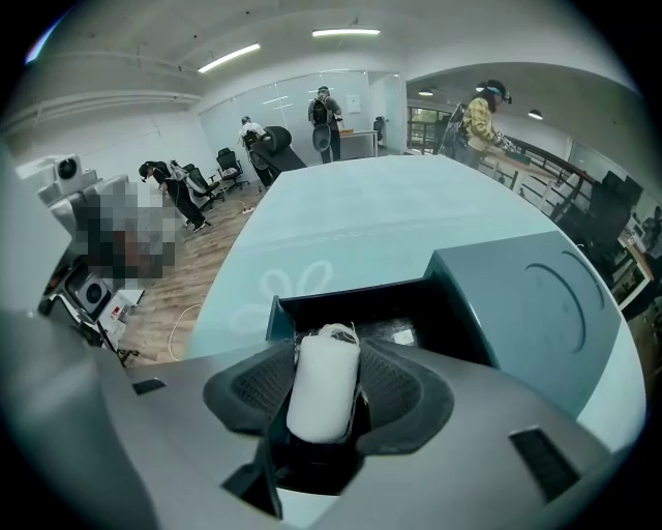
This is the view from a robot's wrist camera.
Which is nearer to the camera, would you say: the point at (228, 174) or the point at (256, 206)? point at (256, 206)
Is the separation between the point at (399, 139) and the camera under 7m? Yep.
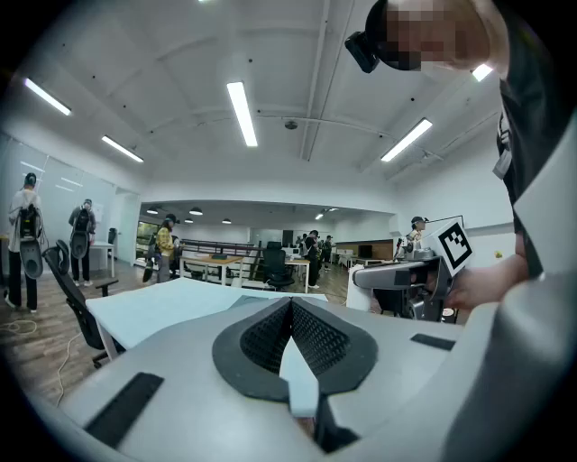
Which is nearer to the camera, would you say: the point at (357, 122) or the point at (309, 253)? point at (357, 122)
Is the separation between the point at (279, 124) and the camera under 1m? Nope.
